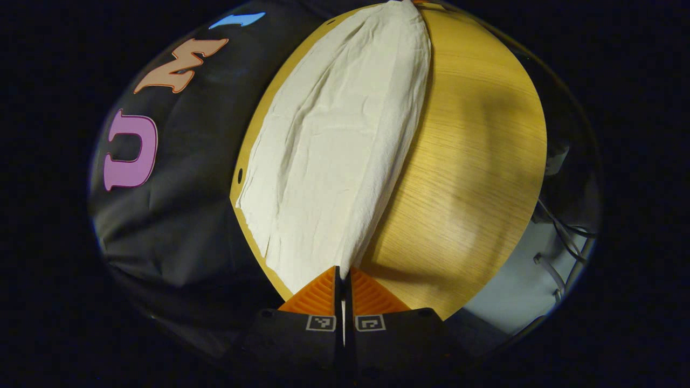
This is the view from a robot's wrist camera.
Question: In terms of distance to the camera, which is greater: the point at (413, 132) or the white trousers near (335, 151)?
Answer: white trousers near (335, 151)

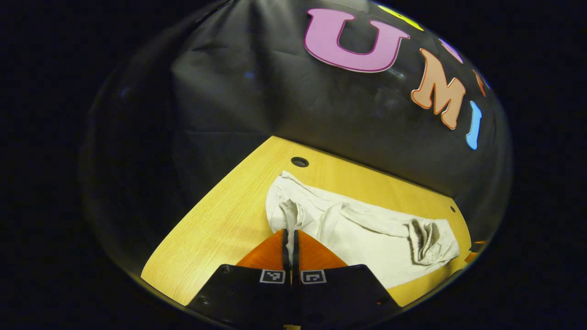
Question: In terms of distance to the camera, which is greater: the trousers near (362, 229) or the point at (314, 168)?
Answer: point at (314, 168)

